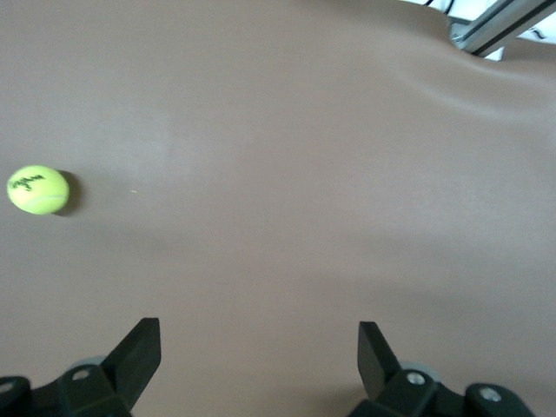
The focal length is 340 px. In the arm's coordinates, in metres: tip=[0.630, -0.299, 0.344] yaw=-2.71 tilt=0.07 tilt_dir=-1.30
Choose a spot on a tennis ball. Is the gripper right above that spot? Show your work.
Tennis ball: at (37, 188)
Going straight down, the gripper lands at: (272, 248)
Error right in the picture ≈ -0.313 m
Error up in the picture ≈ 0.093 m
Picture right, in the arm's axes = (cos(yaw), sin(yaw)) = (cos(-2.71), sin(-2.71)) = (-0.908, -0.418)
Picture up, in the arm's axes = (-sin(yaw), cos(yaw)) = (0.418, -0.908)
Move = error right × picture right + error up × picture up = -0.313 × (-0.908, -0.418) + 0.093 × (0.418, -0.908) = (0.323, 0.046) m
New position = tip + move = (0.630, -0.299) + (0.323, 0.046) = (0.953, -0.253) m
Length of the move = √(0.323² + 0.046²) = 0.326 m
Lined up (within 0.02 m)? 0.326 ≥ 0.02, so no
